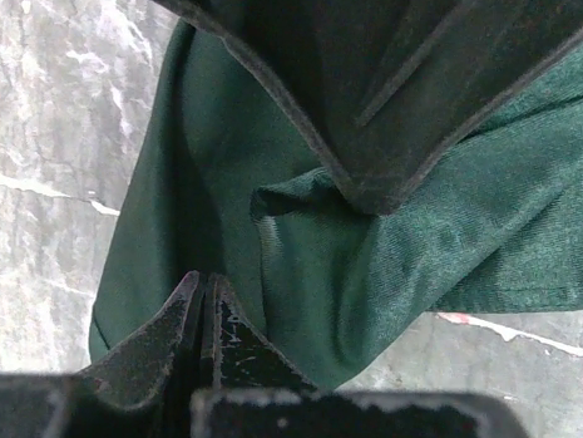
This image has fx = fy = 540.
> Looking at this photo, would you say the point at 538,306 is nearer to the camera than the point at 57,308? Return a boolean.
true
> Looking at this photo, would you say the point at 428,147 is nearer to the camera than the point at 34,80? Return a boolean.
true
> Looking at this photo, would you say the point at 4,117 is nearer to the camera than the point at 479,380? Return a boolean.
false
